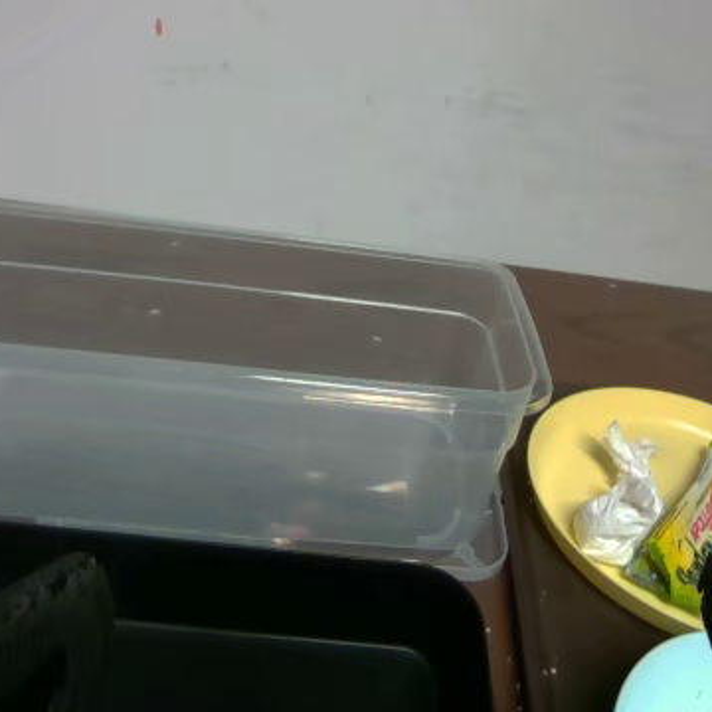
| left or right from the fingertips to the light blue bowl near <677, 681> | right |
| the light blue bowl near <677, 681> ahead of fingertips along the tool axis | 8.2 cm |
| the black tray near <260, 629> side-to-side offset from the jaws | 5.7 cm to the left |
| forward gap from the gripper tips along the approach axis to the black tray near <260, 629> | 11.3 cm |
